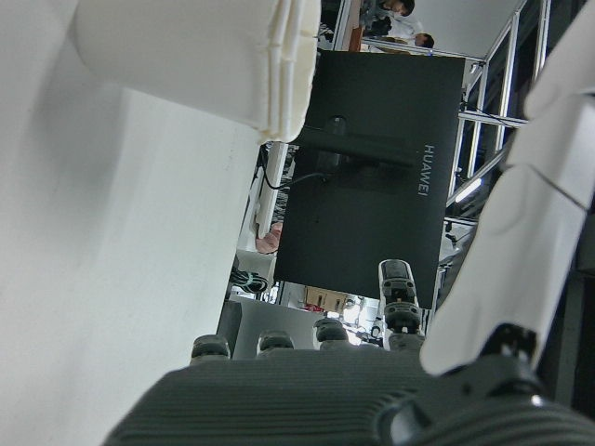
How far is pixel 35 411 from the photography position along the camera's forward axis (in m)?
0.253

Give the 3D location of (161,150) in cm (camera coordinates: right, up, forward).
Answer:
(-11.0, 6.0, 34.5)

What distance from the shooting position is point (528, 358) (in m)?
0.085

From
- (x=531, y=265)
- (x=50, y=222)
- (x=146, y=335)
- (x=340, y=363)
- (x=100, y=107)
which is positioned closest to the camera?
(x=531, y=265)

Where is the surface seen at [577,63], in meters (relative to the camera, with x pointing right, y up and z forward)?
(0.068, 0.040, 0.105)

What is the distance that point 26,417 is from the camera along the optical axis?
9.69 inches

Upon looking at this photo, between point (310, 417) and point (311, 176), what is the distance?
31.87 inches

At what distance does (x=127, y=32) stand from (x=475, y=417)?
22.7 centimetres

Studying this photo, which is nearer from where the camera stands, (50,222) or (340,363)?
(340,363)

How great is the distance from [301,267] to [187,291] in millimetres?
398

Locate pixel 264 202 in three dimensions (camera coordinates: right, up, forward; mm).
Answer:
(-83, 59, 1044)

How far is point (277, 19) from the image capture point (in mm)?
198

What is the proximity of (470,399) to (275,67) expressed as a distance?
0.561 ft

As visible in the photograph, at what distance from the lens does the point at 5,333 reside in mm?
217

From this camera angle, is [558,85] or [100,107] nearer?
[558,85]

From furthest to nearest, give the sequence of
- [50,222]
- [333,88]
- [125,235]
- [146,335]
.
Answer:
[333,88], [146,335], [125,235], [50,222]

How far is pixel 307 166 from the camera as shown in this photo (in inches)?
35.28

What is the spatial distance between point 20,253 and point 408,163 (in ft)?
2.341

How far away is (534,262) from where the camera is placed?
0.087 meters

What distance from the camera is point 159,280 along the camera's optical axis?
39.0 cm

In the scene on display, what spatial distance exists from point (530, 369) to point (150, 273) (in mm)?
334

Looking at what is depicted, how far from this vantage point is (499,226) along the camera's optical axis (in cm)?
9.3

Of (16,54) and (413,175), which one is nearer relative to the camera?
(16,54)
